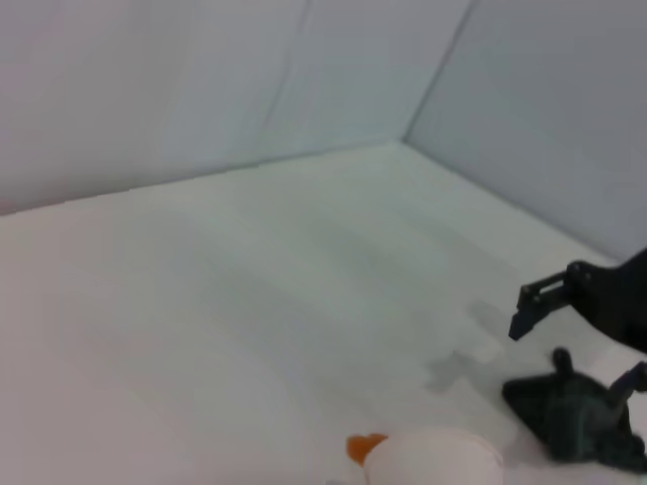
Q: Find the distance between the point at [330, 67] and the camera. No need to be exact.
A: About 69 cm.
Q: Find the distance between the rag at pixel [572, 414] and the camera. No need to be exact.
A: About 43 cm.
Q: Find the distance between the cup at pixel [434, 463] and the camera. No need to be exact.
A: About 30 cm.
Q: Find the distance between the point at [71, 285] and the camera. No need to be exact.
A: About 41 cm.
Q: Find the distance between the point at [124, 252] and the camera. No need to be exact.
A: About 46 cm.
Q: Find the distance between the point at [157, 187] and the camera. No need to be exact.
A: About 56 cm.
